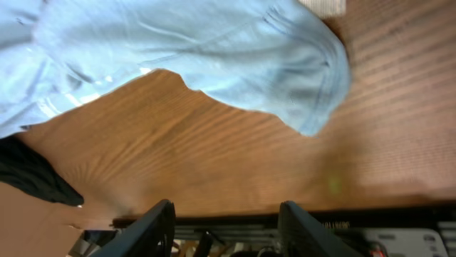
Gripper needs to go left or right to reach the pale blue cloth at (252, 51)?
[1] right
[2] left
1
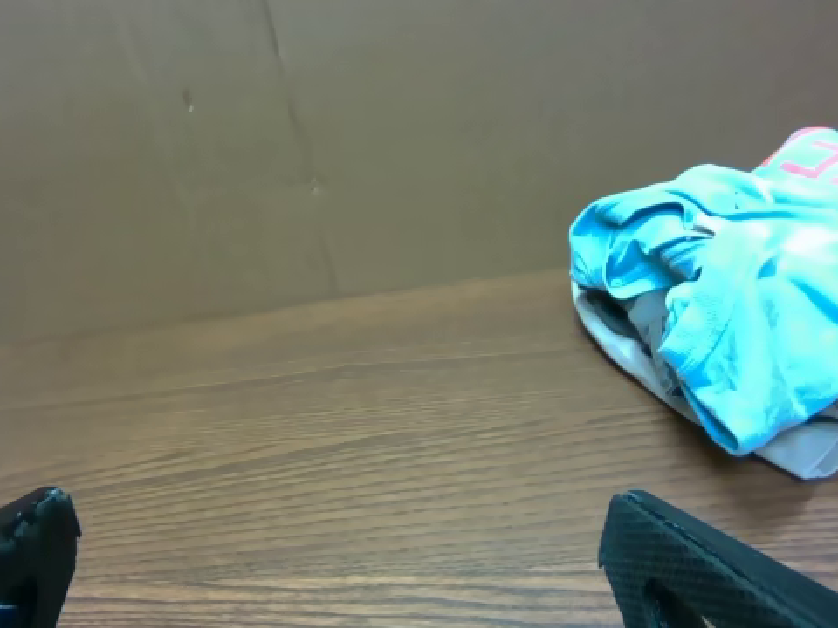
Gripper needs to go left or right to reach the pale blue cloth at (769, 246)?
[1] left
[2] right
2
